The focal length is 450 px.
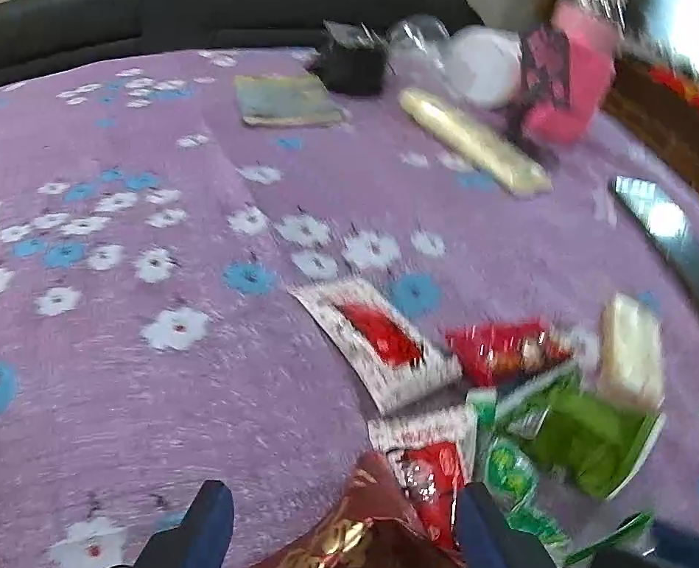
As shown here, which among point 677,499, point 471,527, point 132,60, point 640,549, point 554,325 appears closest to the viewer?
point 471,527

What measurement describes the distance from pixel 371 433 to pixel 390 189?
0.170m

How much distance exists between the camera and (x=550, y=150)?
39.7 centimetres

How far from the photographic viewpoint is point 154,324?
0.578ft

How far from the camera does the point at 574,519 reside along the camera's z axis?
0.138m

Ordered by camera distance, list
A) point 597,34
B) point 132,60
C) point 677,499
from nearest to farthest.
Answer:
point 677,499
point 597,34
point 132,60

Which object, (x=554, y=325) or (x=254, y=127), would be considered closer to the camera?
(x=554, y=325)

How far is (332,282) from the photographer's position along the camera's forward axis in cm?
20.8

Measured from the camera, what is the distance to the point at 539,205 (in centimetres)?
30.2

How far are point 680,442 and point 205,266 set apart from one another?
0.815 feet

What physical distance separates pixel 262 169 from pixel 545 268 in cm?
18.1

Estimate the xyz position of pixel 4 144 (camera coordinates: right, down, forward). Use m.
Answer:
(-0.291, -0.138, 0.295)

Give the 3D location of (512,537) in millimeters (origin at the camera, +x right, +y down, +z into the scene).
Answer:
(36, 53, 81)

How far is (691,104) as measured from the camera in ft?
2.480

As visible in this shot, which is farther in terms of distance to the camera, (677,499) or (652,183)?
(652,183)

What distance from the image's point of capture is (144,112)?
1.118ft

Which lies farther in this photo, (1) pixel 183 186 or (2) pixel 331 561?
(1) pixel 183 186

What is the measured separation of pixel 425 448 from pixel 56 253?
201 mm

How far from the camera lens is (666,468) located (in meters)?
0.159

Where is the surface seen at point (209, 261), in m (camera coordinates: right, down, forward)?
(-0.066, -0.012, 0.207)

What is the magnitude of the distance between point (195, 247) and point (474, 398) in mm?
146

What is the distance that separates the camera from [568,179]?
353 mm

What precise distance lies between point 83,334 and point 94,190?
0.400 ft
